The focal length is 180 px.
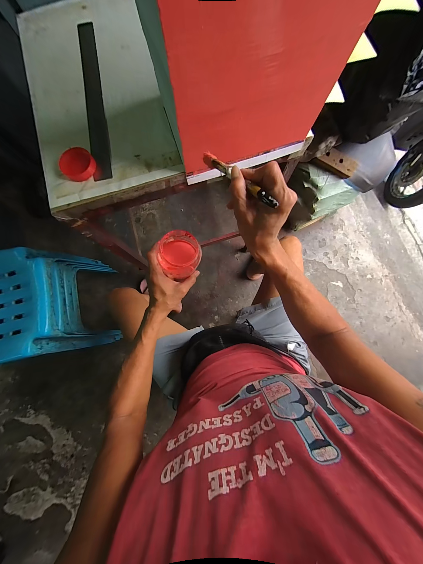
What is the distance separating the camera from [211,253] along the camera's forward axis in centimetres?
115.8

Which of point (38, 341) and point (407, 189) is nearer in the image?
point (38, 341)

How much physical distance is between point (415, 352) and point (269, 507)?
5.002 ft

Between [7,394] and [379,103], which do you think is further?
[7,394]

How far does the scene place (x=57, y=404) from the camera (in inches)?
42.91

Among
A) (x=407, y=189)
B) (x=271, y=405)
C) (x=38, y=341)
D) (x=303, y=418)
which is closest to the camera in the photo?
(x=303, y=418)

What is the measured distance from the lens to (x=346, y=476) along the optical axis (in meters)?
0.151

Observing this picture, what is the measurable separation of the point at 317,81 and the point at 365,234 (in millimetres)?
1272

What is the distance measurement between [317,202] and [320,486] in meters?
1.097

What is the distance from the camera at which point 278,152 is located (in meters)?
0.418

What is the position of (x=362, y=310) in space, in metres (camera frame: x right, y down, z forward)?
(0.926, 0.176, 1.115)

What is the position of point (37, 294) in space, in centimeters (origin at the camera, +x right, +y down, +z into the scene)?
(-58.9, 4.4, 61.6)

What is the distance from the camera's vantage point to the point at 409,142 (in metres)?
1.632

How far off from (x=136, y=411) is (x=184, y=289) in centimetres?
25.6

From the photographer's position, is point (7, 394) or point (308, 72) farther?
point (7, 394)

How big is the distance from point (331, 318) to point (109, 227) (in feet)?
4.475

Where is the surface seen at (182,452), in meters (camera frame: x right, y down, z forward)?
(-0.035, 0.206, 0.220)

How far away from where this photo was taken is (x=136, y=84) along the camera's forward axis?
449 millimetres

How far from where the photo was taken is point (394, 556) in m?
0.113

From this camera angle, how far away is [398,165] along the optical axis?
1606 millimetres

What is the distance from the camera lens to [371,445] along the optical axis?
0.165m

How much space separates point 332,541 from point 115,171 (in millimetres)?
591

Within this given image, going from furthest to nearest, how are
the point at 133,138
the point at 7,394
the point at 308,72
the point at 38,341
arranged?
the point at 7,394
the point at 38,341
the point at 133,138
the point at 308,72
